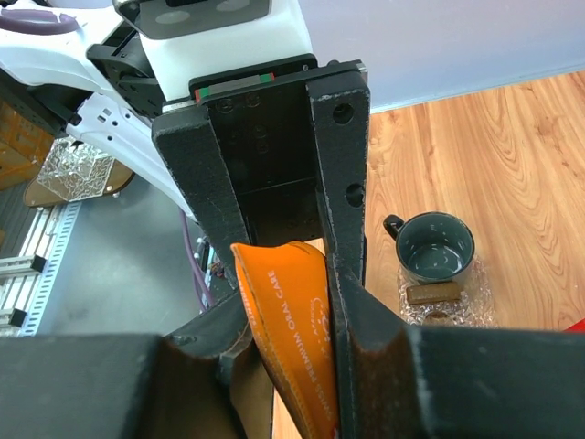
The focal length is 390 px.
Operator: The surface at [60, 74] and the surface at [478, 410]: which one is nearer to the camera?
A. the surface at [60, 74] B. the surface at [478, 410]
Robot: B.
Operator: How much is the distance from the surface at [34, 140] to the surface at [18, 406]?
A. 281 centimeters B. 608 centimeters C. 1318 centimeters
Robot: A.
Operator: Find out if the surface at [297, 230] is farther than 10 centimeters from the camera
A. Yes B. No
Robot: A.
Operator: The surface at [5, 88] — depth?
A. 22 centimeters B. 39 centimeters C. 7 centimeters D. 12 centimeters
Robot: B.
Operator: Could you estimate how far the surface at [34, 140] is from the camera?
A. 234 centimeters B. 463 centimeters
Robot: A.
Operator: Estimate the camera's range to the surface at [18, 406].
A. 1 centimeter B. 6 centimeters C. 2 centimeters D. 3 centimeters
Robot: D.
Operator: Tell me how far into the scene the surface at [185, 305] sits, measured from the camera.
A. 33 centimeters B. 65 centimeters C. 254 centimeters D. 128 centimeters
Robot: B.
